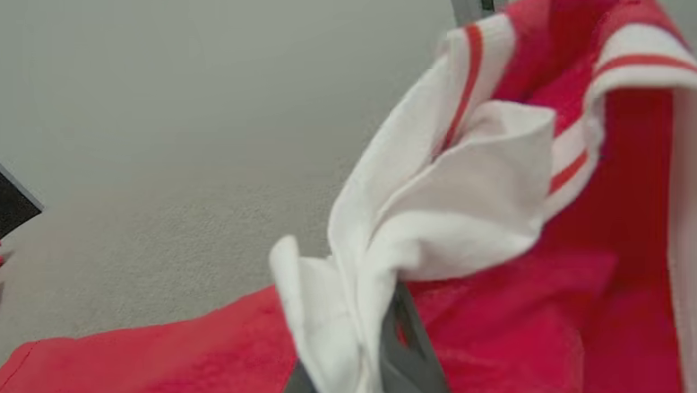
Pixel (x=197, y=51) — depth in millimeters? The distance between the lens and pixel (x=197, y=51) is 703 millimetres.
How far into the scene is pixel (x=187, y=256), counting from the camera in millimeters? From the lens, pixel (x=187, y=256) is about 302 millimetres away.
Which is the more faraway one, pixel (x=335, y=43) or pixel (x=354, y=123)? Of the two, pixel (x=335, y=43) and pixel (x=354, y=123), the farther is pixel (x=335, y=43).
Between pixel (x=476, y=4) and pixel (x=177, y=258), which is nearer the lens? For pixel (x=177, y=258) versus pixel (x=476, y=4), closer to the camera is pixel (x=177, y=258).
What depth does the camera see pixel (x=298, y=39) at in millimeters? Relative to the camera, pixel (x=298, y=39) sits at a depth of 659 millimetres.
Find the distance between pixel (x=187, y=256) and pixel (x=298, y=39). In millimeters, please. Taking depth into account, pixel (x=187, y=256) and pixel (x=298, y=39) are 443 millimetres apart.
